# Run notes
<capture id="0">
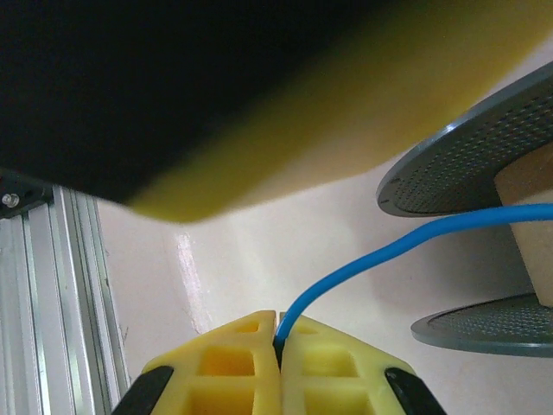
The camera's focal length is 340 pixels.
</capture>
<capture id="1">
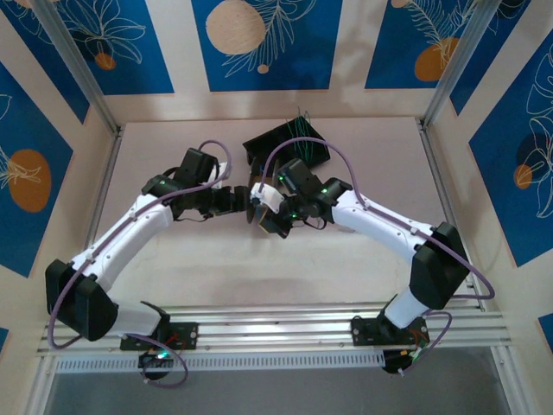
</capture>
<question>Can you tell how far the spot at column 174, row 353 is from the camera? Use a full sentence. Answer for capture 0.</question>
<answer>The estimated depth of the spot at column 174, row 353 from the camera is 6.9 centimeters.</answer>
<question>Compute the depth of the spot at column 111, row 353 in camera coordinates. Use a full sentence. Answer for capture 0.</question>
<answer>The depth of the spot at column 111, row 353 is 27.1 centimeters.</answer>
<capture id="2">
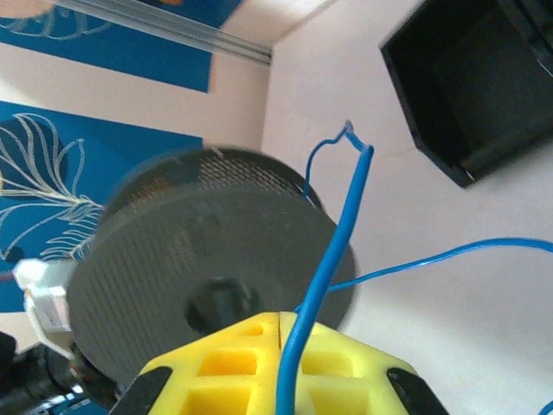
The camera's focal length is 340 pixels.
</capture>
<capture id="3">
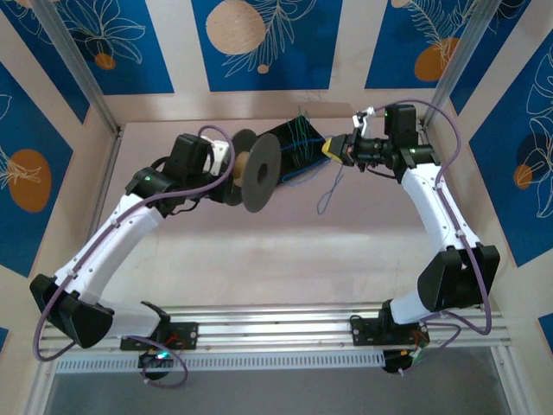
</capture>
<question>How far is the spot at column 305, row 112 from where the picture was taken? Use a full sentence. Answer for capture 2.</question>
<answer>Relative to the camera, the spot at column 305, row 112 sits at a depth of 66.5 centimeters.</answer>
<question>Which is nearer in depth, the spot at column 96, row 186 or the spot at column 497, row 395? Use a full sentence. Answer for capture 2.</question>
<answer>Measured from the camera, the closer of the spot at column 96, row 186 and the spot at column 497, row 395 is the spot at column 497, row 395.</answer>
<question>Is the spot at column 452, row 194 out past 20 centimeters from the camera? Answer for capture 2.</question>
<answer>Yes.</answer>
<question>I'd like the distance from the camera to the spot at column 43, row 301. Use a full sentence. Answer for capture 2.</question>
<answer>Relative to the camera, the spot at column 43, row 301 sits at a depth of 24.9 centimeters.</answer>
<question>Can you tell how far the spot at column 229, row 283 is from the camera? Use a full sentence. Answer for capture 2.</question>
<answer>The distance between the lens and the spot at column 229, row 283 is 22.7 centimeters.</answer>
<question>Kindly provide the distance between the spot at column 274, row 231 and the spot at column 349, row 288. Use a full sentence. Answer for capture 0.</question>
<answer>Taking depth into account, the spot at column 274, row 231 and the spot at column 349, row 288 are 7.1 centimeters apart.</answer>
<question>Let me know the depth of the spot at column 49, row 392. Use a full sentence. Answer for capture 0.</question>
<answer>In camera coordinates, the spot at column 49, row 392 has a depth of 27.5 centimeters.</answer>
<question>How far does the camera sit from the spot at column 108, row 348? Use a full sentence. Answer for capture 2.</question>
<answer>Measured from the camera, the spot at column 108, row 348 is 22.4 centimeters away.</answer>
